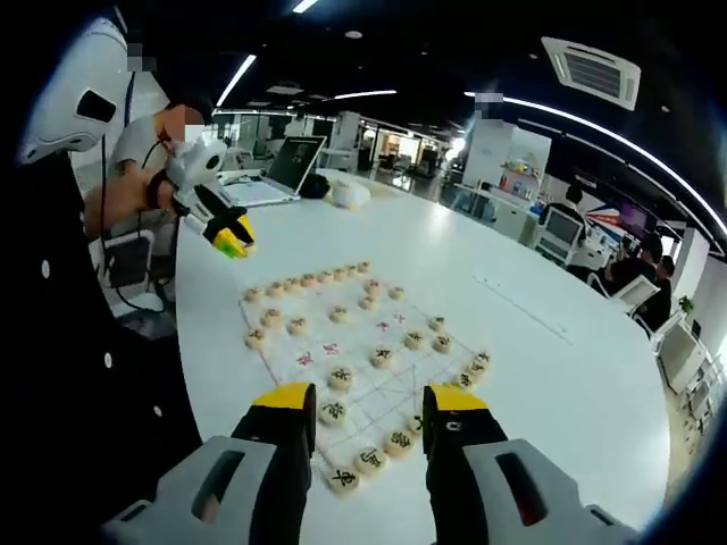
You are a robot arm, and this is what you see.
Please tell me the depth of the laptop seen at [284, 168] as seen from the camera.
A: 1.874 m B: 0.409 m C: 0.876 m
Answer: C
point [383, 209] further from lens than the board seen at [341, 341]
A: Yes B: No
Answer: A
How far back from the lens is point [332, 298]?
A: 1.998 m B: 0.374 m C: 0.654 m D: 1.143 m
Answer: B
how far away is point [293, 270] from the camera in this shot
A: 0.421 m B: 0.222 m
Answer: A
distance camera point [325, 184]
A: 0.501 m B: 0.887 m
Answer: B
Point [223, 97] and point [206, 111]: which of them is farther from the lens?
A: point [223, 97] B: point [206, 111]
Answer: A
